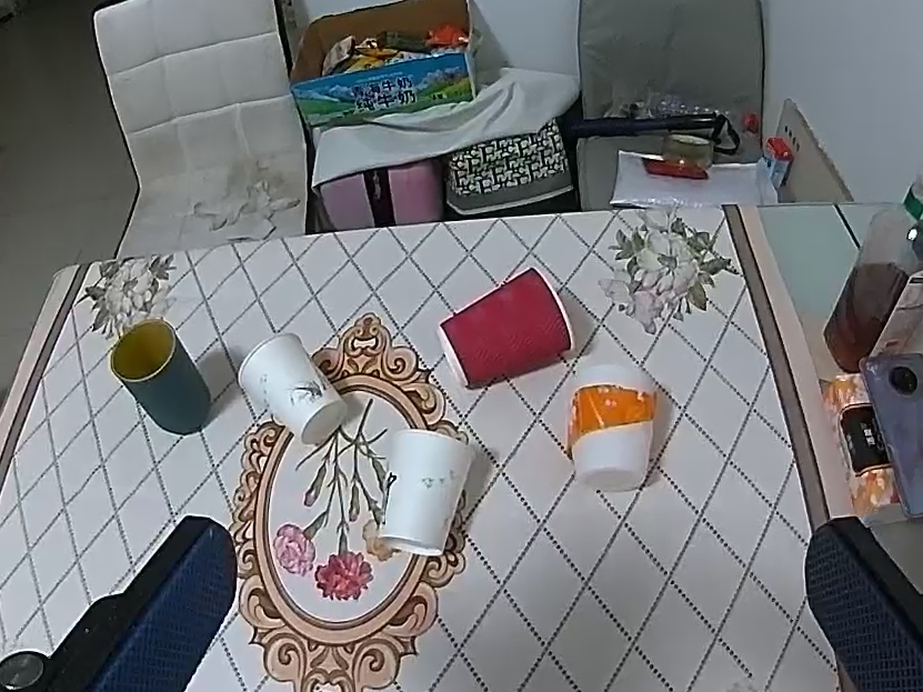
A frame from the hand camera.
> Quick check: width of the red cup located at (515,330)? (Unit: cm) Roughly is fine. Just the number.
9
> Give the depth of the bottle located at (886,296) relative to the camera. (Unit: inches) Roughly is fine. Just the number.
23
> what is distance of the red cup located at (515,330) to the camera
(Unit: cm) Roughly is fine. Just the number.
65
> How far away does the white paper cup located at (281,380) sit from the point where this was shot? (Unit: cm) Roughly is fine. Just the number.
62
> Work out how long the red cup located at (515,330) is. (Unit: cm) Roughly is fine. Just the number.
12
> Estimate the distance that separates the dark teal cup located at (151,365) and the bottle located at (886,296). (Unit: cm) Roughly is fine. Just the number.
72
